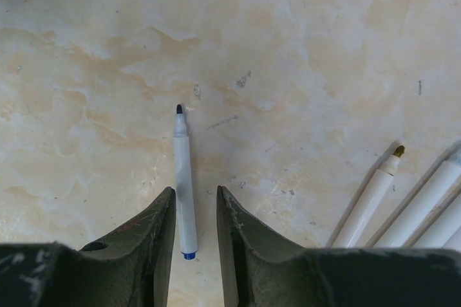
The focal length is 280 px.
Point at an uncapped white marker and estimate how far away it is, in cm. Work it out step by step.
Position in the image: (183, 172)
Edges: (177, 105), (189, 259)
Size in the image = sqrt((189 - 177)^2 + (259 - 105)^2) = 154 px
Actual size: about 9.1 cm
Depth = focal length * actual size / size in the image = 280 * 9.1 / 154 = 16.5 cm
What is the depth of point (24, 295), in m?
0.030
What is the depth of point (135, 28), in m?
0.148
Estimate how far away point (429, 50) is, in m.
0.139
